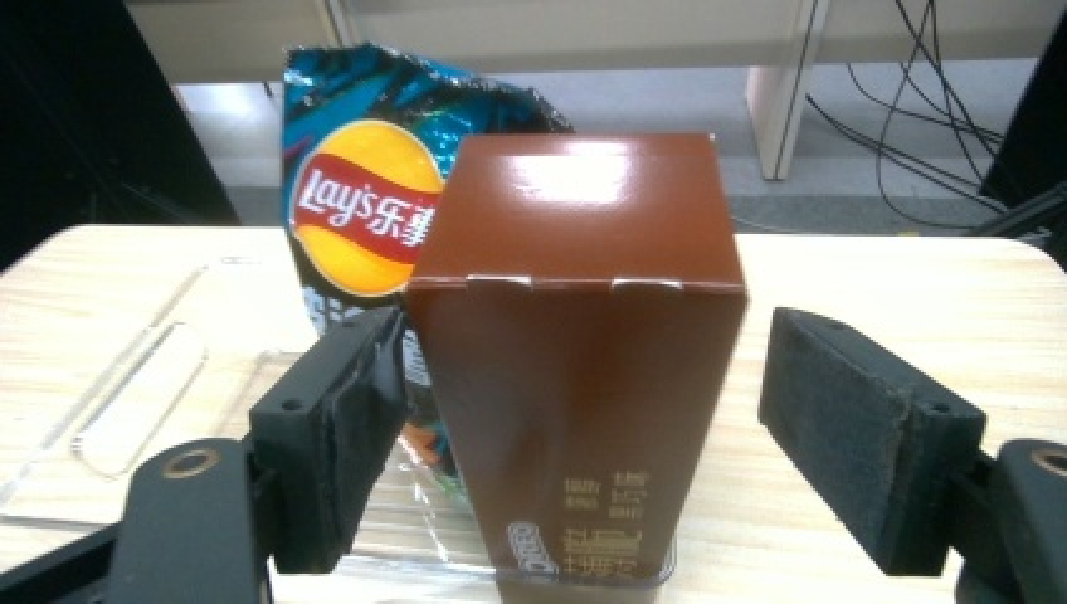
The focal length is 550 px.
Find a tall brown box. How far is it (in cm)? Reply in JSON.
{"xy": [575, 285], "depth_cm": 8.3}
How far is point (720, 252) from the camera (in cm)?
8.6
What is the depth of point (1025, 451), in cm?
6.1
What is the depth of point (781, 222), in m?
1.440
